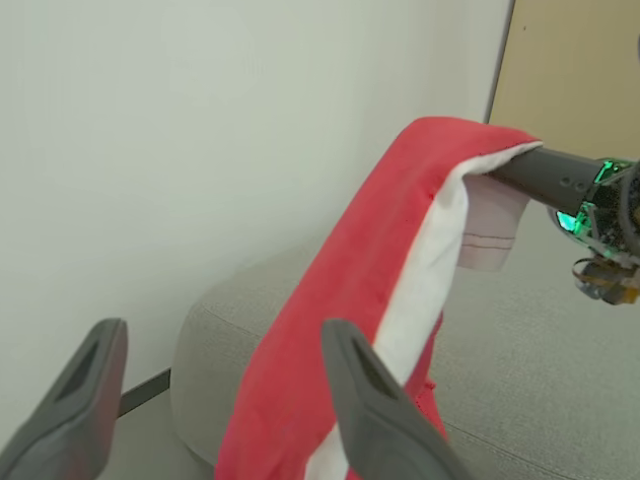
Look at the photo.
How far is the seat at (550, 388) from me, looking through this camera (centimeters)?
52.7 cm.

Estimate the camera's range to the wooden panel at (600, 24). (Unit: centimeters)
181.9 cm.

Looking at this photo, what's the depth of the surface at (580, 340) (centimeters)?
61.4 cm.

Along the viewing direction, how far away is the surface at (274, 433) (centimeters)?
15.6 cm.

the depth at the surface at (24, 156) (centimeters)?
67.3 cm.

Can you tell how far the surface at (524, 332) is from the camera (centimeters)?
61.4 cm.

